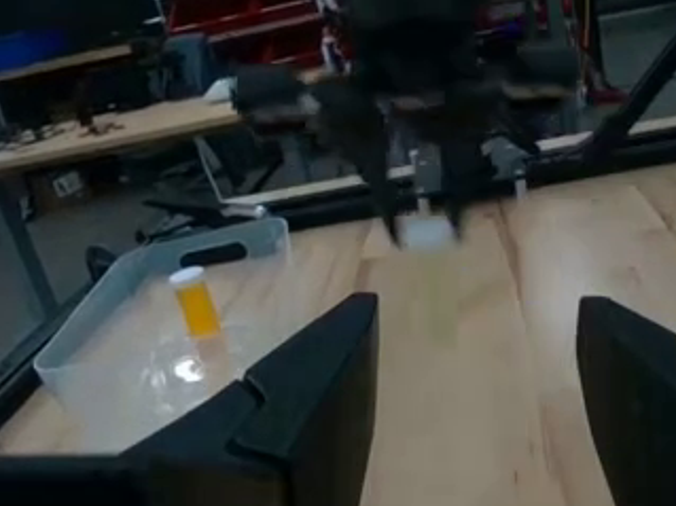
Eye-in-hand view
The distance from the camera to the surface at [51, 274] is 3441 millimetres.
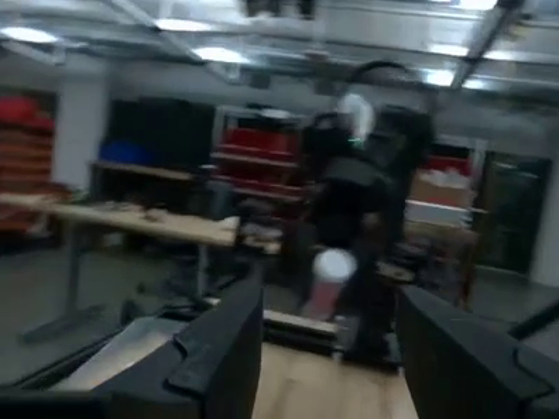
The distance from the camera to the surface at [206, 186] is 3618 millimetres.
